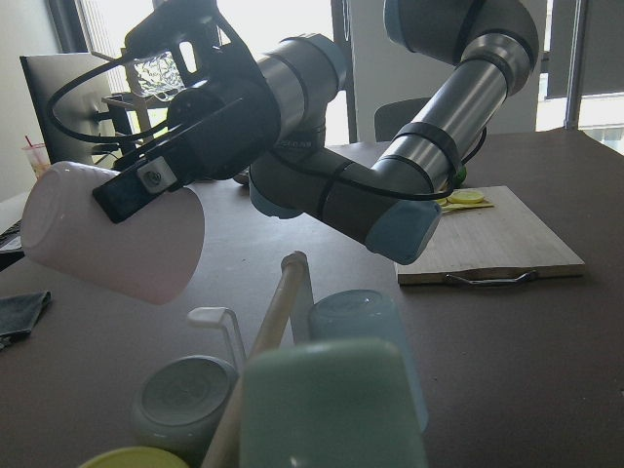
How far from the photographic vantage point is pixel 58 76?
1018 mm

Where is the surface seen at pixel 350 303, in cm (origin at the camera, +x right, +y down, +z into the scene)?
(2.4, 4.3, 29.1)

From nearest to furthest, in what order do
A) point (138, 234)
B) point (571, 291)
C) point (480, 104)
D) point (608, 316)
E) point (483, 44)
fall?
point (138, 234)
point (480, 104)
point (483, 44)
point (608, 316)
point (571, 291)

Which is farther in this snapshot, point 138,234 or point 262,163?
point 262,163

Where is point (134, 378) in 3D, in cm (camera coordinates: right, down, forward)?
(-19.3, 15.4, 49.2)

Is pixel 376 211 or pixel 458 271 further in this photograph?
pixel 458 271

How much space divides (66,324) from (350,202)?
451mm

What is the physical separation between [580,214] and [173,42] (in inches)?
27.72

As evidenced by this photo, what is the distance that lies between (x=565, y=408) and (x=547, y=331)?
113 millimetres

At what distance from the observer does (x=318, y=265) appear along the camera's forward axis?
0.69m

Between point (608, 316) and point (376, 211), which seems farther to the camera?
point (608, 316)

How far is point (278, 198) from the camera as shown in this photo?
1.404ft

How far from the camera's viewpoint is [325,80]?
0.40 m

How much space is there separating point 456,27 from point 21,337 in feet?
2.14

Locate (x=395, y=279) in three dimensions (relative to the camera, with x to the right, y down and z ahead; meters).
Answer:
(0.115, 0.059, 0.628)

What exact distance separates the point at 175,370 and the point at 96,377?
0.32m

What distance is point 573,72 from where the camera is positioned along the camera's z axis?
1282mm

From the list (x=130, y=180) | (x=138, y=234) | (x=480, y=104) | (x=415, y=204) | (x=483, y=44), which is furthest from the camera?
(x=483, y=44)

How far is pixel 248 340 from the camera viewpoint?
0.53m

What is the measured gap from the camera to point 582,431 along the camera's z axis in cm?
36.8

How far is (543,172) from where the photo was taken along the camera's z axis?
0.98 m

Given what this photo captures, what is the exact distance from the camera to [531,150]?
114.9 cm

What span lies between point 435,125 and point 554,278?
313 mm
